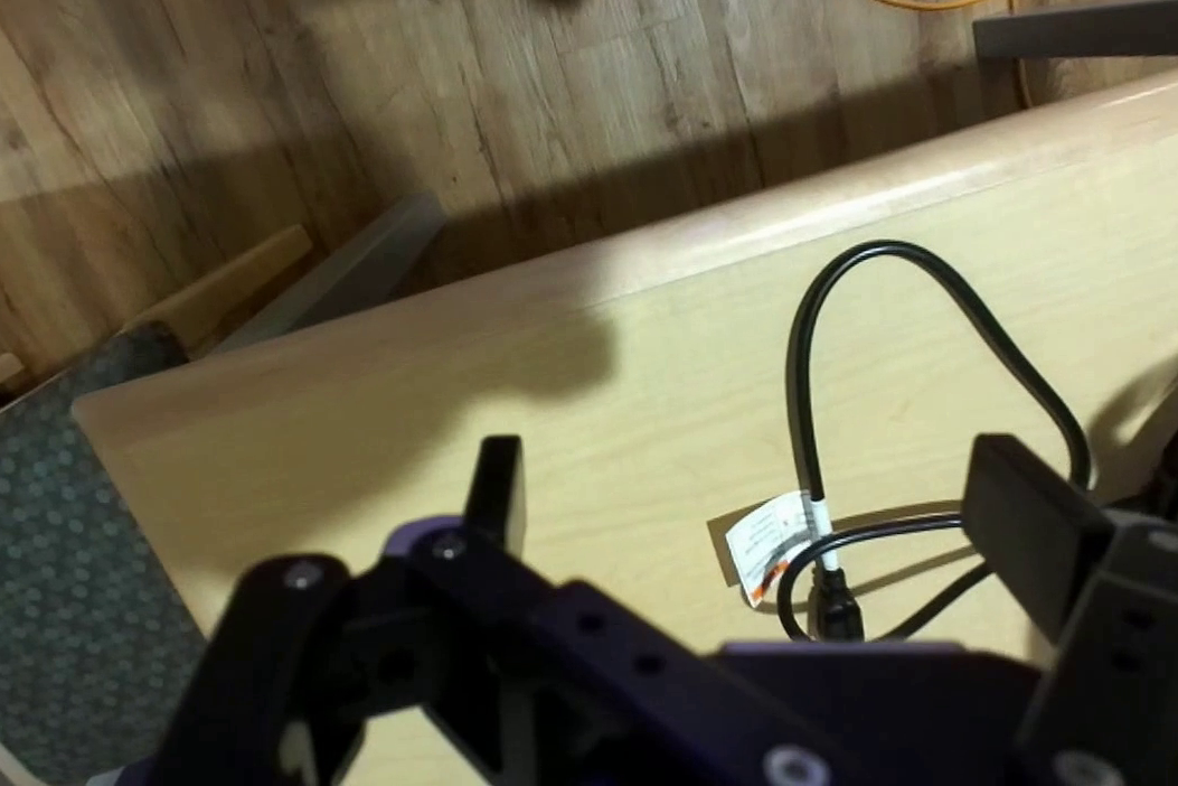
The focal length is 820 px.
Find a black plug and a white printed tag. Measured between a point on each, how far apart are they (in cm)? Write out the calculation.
Black plug: at (833, 602), depth ≈ 44.9 cm
White printed tag: at (769, 535), depth ≈ 44.8 cm
Offset across the image ≈ 5.1 cm
Depth offset = 44.9 - 44.8 = 0.1 cm
Total distance = √(offset across the image² + depth offset²) = √(5.1² + 0.1²) = 5.1 cm
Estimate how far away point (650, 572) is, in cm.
46.3
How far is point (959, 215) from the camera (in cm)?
38.9
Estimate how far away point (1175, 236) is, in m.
0.40
